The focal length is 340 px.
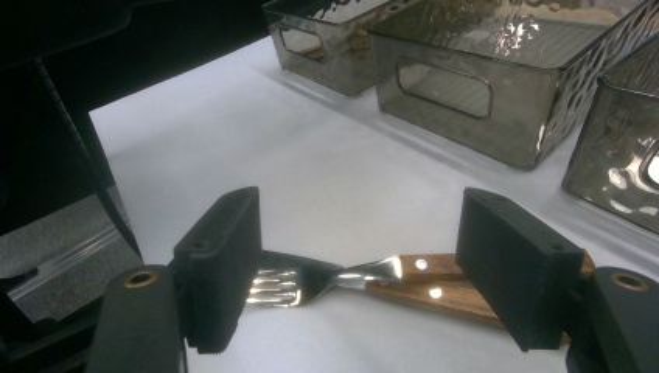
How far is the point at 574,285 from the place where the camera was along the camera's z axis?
6.6cm

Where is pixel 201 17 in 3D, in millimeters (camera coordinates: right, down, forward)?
(-429, -565, 1126)

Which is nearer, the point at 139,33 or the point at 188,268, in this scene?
the point at 188,268

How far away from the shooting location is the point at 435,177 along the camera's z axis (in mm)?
250

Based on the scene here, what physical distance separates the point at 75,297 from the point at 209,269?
131.7cm

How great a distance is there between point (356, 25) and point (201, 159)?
19.2cm

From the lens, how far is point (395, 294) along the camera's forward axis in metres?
0.18

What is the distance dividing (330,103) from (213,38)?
1.01m

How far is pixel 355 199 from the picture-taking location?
9.80 inches

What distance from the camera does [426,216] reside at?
0.740 feet

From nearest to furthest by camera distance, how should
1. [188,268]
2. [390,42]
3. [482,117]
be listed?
[188,268], [482,117], [390,42]

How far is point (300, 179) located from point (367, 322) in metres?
0.13

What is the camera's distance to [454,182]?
24.3cm

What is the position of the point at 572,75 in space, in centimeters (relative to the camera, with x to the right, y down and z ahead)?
(14.2, -6.5, 19.6)

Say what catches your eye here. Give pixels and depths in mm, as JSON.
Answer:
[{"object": "wooden-handled fork", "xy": [366, 280], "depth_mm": 185}]

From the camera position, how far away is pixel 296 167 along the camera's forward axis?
290mm

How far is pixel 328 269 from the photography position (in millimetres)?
197

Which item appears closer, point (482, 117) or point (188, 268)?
point (188, 268)
